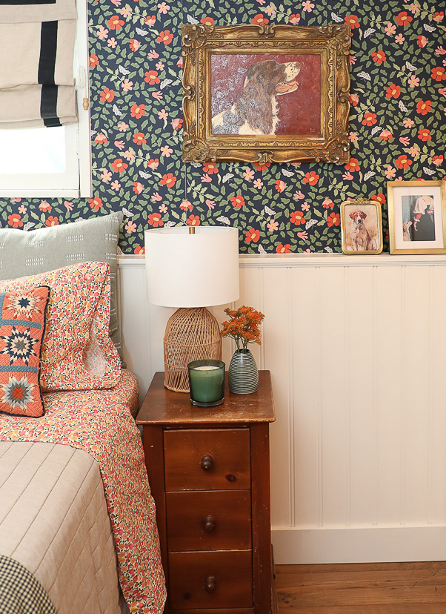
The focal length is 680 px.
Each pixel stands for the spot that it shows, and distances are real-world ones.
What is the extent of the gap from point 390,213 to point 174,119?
0.93 meters

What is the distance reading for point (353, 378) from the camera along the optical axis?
2.75 meters

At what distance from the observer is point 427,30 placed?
101 inches

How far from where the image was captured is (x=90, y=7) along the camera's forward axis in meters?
2.57

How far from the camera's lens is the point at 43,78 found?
260 cm

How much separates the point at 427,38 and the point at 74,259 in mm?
1615

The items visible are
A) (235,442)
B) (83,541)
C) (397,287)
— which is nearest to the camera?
(83,541)

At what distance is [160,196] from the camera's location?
8.81 feet

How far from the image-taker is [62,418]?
82.5 inches

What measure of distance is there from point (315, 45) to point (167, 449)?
1601mm

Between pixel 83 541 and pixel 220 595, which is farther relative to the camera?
pixel 220 595

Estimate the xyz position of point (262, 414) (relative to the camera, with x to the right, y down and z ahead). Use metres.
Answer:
(0.13, 0.35, 2.26)

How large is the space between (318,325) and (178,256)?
73cm

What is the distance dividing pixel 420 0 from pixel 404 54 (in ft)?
0.71

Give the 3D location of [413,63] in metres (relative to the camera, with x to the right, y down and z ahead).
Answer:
(0.75, -0.96, 2.59)

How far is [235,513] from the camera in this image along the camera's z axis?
91.0 inches

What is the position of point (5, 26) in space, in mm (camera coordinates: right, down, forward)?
(-838, -1080, 2579)

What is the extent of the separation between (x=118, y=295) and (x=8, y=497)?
1188mm

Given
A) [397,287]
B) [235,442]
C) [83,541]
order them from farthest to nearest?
1. [397,287]
2. [235,442]
3. [83,541]

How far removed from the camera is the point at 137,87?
103 inches

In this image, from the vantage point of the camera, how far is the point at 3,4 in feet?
8.41

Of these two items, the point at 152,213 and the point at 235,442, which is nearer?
the point at 235,442
